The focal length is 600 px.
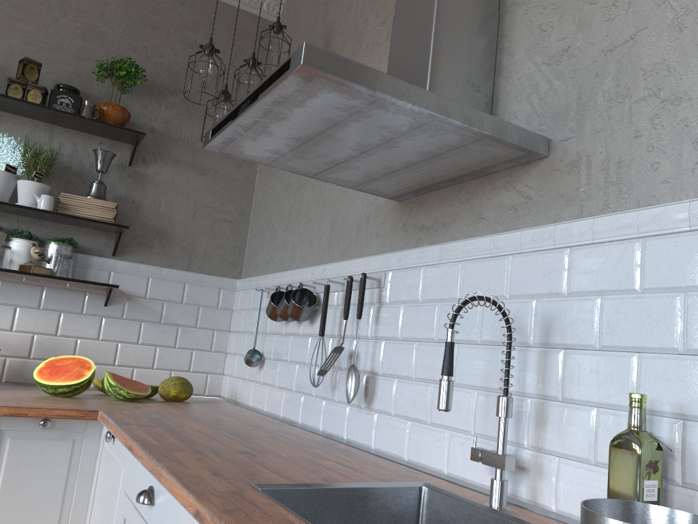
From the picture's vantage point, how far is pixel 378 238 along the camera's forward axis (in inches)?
89.0

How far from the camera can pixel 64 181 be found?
3.06 metres

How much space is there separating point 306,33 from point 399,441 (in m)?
2.37

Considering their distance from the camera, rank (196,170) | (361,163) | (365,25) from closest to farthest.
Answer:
1. (361,163)
2. (365,25)
3. (196,170)

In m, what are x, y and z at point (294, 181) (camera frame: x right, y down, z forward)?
(-0.41, -0.41, 3.09)

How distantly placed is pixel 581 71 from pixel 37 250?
2.50 m

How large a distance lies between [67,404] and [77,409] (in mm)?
120

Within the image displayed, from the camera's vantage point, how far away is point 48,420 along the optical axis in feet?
7.13

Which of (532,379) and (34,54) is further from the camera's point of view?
(34,54)

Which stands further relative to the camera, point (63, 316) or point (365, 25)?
point (63, 316)

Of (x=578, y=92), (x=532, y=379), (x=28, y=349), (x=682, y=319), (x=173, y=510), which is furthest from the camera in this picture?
(x=28, y=349)

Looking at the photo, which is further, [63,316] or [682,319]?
[63,316]

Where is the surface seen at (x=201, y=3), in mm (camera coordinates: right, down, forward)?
(-1012, -1507, 3518)

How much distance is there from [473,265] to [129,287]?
212 cm

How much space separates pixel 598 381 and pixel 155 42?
121 inches

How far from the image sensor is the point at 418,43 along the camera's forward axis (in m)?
1.78

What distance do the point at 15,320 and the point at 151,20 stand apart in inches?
69.2

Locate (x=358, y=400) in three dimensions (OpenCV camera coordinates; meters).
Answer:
(-0.06, 0.48, 2.10)

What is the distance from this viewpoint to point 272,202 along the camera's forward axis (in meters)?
3.31

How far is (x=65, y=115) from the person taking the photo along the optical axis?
2909mm

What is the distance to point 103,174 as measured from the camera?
10.4 feet

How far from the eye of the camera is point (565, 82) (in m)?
1.58

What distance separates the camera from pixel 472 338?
1.65 metres
